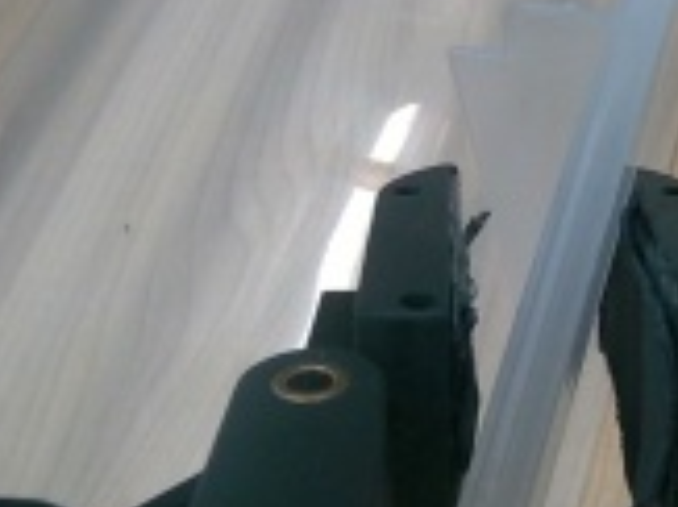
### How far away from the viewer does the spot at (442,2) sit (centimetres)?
22.6 cm.

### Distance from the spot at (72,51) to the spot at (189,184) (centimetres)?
6.0 cm.

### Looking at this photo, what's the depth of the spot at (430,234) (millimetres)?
95 mm.

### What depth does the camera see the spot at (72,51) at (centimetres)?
25.0 cm.

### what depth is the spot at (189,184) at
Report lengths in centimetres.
21.9 cm.

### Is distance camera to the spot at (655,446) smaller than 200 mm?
Yes.

